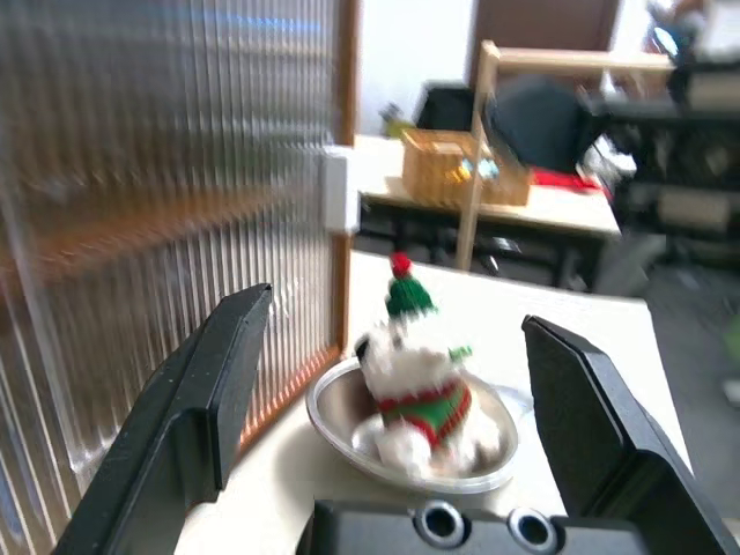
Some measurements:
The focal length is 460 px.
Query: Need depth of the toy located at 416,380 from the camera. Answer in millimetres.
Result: I'd estimate 285 millimeters.
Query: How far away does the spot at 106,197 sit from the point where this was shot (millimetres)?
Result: The depth is 184 millimeters.
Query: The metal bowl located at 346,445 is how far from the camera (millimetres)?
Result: Estimated at 292 millimeters.
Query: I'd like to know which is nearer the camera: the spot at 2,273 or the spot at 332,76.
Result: Closer: the spot at 2,273
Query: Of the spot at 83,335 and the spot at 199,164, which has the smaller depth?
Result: The spot at 83,335, I think.
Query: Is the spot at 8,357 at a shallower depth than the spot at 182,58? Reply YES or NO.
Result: YES
